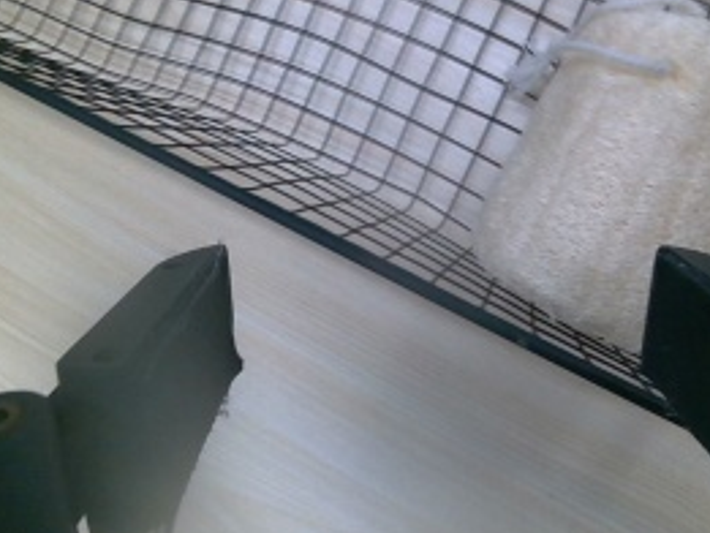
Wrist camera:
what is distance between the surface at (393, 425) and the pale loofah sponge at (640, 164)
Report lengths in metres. 0.133 m.
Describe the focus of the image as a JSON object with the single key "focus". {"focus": "slightly soft"}
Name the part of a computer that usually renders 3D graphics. The graphics card (GPU)
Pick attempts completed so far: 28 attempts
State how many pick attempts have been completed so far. So far, 28 pick attempts have been completed.
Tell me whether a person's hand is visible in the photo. No, none is visible.
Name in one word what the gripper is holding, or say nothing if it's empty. Nothing
